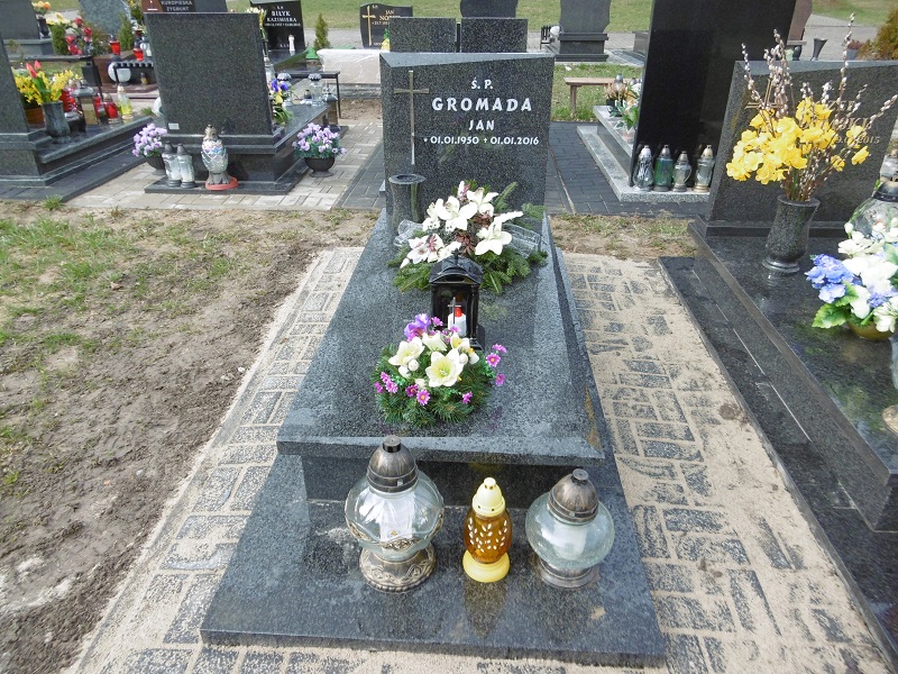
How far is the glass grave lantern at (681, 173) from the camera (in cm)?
425.5
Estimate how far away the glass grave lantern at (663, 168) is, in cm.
425.2
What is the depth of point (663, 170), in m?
4.19
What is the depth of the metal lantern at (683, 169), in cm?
425.5
